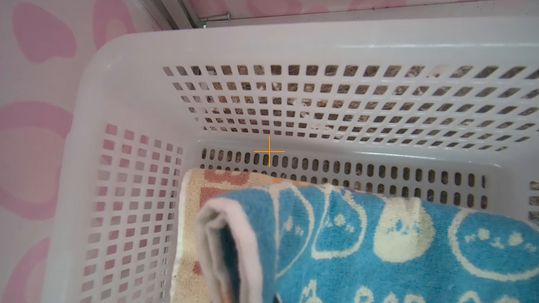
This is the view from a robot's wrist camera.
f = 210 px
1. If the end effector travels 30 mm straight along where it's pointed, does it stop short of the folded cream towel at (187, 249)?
Yes
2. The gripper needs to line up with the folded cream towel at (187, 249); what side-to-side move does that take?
48 mm to the left
